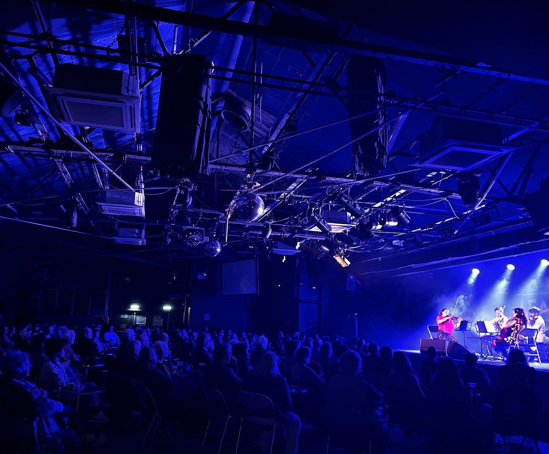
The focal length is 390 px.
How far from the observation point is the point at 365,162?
4.47 m

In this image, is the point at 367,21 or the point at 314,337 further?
the point at 314,337

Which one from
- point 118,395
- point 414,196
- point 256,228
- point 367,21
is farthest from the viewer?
point 256,228

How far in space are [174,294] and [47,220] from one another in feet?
28.7

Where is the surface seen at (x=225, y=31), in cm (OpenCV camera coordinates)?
(-42, -166, 327)

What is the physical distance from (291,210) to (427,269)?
526 cm

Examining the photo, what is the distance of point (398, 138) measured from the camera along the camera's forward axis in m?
7.59

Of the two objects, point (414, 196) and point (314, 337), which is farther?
point (314, 337)

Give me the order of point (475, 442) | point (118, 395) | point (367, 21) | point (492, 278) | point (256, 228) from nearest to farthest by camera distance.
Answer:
point (367, 21) → point (475, 442) → point (118, 395) → point (256, 228) → point (492, 278)

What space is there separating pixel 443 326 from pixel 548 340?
3.85m

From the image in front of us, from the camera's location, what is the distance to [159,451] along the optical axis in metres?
4.98

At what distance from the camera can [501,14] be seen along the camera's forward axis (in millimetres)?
2951

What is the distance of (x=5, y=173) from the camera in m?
8.50

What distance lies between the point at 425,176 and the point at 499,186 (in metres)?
2.07

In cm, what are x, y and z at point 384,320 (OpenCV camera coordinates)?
(488, 417, 1719)

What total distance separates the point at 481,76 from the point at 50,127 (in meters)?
7.23

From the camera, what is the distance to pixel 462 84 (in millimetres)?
6000

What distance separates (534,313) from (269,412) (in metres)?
11.7

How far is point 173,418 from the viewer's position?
5.09 meters

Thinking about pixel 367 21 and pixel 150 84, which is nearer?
pixel 367 21

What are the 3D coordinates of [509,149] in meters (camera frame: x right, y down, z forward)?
(2.84, -0.93, 4.67)

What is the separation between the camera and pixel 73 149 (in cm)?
579

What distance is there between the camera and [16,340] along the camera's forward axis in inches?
364
